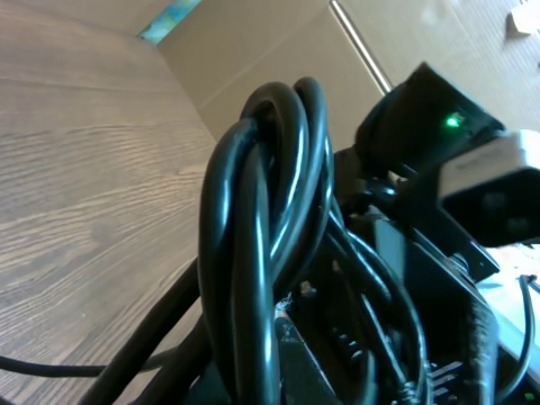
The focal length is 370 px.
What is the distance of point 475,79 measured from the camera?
30.82 inches

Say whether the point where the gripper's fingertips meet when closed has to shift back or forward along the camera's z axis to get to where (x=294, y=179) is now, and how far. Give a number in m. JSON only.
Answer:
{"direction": "back", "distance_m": 0.021}

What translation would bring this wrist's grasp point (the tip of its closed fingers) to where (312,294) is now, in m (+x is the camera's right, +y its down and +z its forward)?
(0.021, 0.008, 0.072)

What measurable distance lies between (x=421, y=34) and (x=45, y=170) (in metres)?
0.774

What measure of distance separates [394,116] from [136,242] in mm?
469

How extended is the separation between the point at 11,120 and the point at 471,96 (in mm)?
857

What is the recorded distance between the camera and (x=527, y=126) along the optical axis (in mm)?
775

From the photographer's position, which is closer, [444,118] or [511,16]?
[444,118]

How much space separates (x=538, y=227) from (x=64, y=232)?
1.660 feet

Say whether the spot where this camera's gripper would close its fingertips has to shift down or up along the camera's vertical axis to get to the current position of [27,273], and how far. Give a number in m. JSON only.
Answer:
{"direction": "down", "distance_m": 0.048}

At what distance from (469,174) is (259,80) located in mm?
827

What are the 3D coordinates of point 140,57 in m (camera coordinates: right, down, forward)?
(-0.315, -0.350, 0.881)

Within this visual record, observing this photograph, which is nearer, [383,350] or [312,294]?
[383,350]

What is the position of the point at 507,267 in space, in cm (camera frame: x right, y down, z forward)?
(18.8, 5.1, 28.8)

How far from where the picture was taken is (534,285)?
30.7 cm

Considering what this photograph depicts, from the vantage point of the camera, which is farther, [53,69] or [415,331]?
[53,69]

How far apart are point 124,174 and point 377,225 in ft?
1.845

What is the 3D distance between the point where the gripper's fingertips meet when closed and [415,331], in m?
0.063

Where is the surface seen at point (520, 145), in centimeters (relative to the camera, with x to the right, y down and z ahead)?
(10.5, -2.4, 15.3)

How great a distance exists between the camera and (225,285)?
6.3 centimetres

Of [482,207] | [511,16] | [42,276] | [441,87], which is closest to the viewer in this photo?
[482,207]

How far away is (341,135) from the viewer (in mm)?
895

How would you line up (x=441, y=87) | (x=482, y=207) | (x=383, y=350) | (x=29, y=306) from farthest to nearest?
(x=29, y=306) > (x=441, y=87) > (x=482, y=207) > (x=383, y=350)

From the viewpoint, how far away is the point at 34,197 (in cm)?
46.9

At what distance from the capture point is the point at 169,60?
995mm

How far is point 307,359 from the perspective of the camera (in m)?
0.069

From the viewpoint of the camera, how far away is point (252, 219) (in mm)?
66
